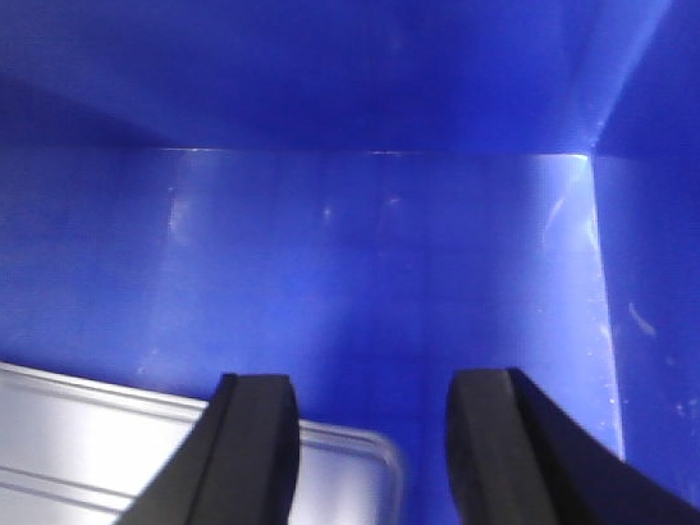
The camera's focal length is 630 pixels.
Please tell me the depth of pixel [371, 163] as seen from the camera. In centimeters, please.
37.9 centimeters
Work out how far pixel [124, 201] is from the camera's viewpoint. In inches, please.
15.9 inches
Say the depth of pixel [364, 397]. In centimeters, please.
32.0 centimeters
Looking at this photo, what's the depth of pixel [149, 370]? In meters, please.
0.350 meters
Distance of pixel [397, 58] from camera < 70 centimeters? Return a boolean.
true
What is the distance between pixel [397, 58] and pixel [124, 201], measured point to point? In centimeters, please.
20.3 centimeters
